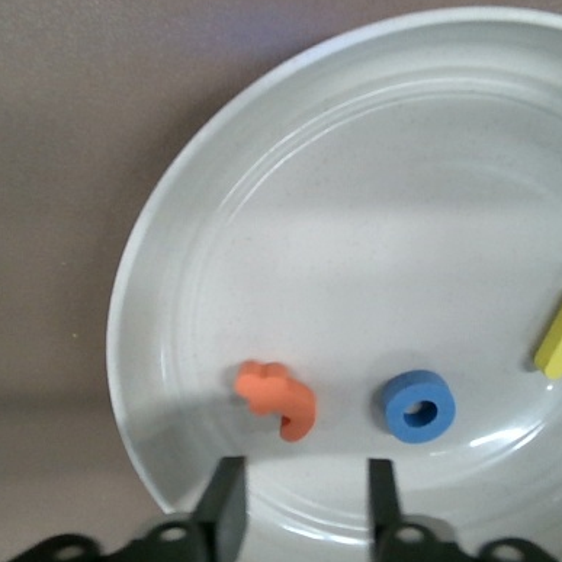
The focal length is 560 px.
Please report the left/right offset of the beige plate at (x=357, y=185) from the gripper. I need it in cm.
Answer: 1.4 right
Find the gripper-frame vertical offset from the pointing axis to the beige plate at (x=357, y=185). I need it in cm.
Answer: 8.9 up
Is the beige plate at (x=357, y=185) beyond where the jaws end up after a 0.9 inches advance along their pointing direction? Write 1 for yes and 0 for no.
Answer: 0
